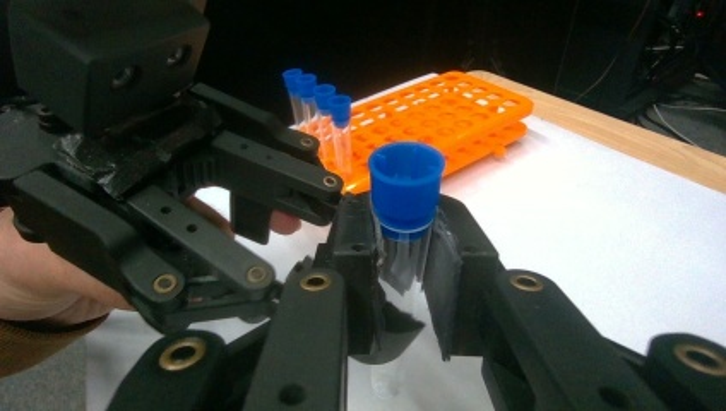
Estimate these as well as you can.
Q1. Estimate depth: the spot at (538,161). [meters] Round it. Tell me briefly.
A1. The spot at (538,161) has a depth from the camera of 0.38 m.

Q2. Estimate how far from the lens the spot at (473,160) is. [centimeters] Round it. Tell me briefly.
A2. Seen from the camera, the spot at (473,160) lies at a depth of 37 cm.

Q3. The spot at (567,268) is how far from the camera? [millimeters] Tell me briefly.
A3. The distance between the lens and the spot at (567,268) is 279 mm.

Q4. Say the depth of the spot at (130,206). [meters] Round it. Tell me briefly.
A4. The estimated depth of the spot at (130,206) from the camera is 0.12 m.

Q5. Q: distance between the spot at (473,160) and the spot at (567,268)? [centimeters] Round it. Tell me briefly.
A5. The distance separating the spot at (473,160) and the spot at (567,268) is roughly 14 cm.

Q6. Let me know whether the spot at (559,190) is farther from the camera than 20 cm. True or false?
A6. true

